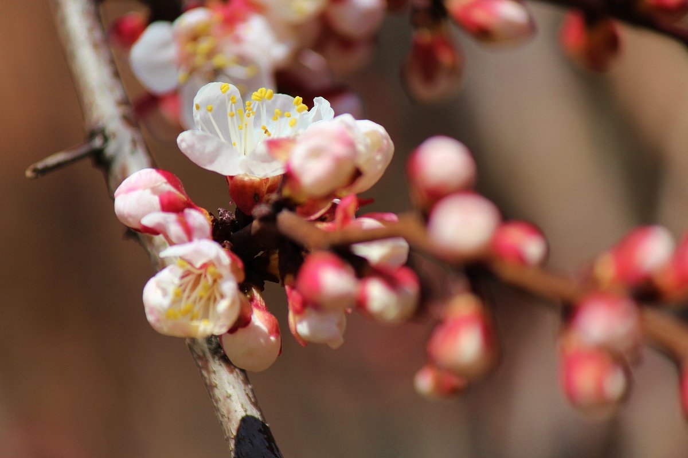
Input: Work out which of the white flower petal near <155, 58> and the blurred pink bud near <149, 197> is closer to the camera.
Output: the blurred pink bud
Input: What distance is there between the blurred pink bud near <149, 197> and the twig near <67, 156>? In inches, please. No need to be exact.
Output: about 1 inch
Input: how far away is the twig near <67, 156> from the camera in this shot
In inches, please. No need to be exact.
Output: about 5 inches
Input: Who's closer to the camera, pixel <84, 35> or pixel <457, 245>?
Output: pixel <457, 245>
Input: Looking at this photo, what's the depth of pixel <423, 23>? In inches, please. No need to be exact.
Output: about 5 inches
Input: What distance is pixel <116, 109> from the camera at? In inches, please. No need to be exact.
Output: about 5 inches
